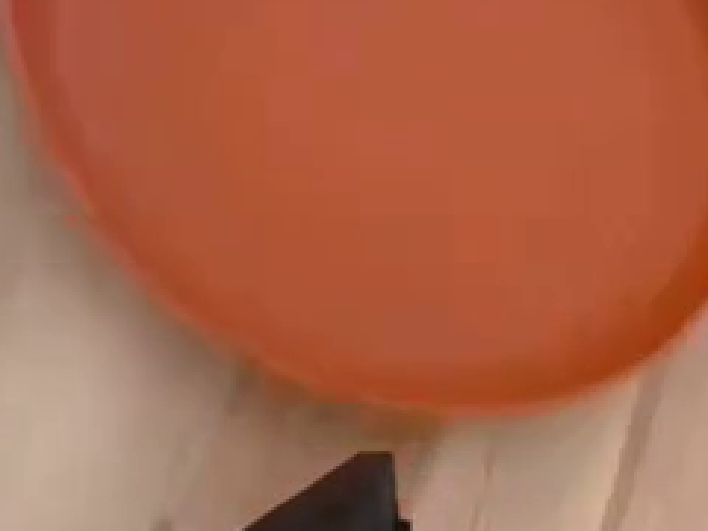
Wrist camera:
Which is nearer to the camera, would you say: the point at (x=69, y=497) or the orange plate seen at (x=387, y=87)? the point at (x=69, y=497)
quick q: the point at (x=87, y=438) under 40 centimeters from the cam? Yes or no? yes
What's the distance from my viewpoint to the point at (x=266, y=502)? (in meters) about 0.232 meters
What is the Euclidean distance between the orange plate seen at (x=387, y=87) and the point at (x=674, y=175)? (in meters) about 0.091 meters
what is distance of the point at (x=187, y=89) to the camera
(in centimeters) about 25.4 centimeters
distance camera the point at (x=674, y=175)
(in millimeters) about 284 millimeters
